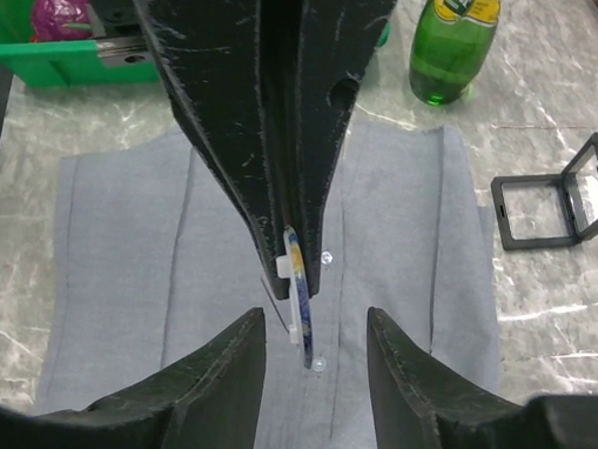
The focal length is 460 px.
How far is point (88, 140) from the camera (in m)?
0.442
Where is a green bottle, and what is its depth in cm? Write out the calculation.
Pixel: (456, 28)
Edges: (418, 29), (488, 49)
Size in the image = √((488 − 418)² + (49 − 29)²) = 73 px
Physical size ≈ 6.3 cm
Depth = focal length × physical size / size in the image = 460 × 6.3 / 73 = 39.7 cm
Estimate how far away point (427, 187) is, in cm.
42.6
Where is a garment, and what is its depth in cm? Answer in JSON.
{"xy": [159, 262], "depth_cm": 39.8}
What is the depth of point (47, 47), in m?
0.403
